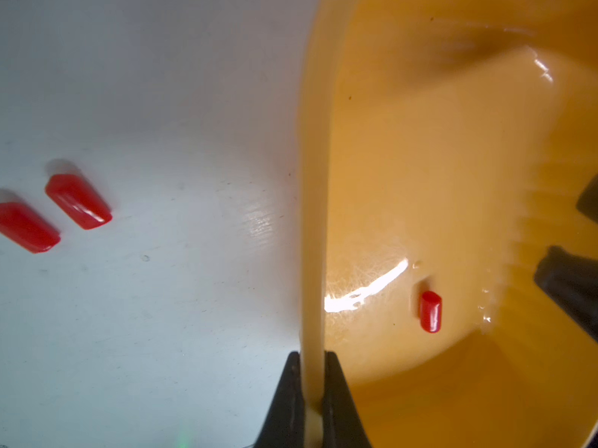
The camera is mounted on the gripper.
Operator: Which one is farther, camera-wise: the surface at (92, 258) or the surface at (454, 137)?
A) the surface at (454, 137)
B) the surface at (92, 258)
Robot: B
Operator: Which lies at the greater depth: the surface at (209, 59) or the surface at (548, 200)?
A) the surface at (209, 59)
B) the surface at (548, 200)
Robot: B
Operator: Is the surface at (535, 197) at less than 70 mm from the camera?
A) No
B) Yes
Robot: A
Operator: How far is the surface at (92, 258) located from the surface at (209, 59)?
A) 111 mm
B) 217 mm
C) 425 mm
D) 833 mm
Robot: A
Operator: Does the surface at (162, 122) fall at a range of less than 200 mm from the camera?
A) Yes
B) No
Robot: A
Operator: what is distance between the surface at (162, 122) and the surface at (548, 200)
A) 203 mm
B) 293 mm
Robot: A
